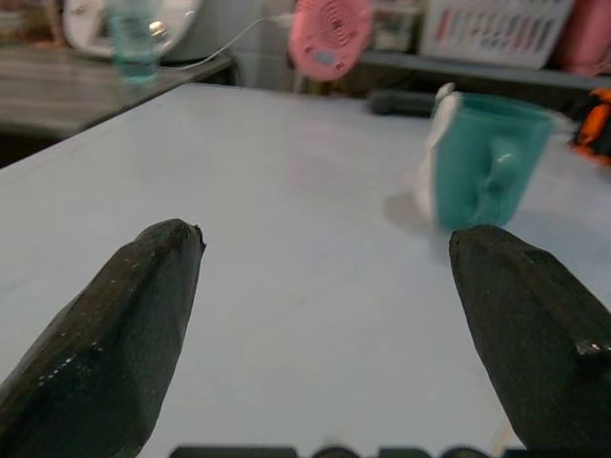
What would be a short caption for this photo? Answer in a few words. Gripper approaching a teal mug
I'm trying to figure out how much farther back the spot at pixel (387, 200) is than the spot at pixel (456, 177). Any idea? ~7 centimeters.
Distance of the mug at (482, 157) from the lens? ~26 centimeters.
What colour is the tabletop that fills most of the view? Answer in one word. White
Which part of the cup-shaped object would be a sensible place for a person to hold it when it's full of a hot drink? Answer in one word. Handle
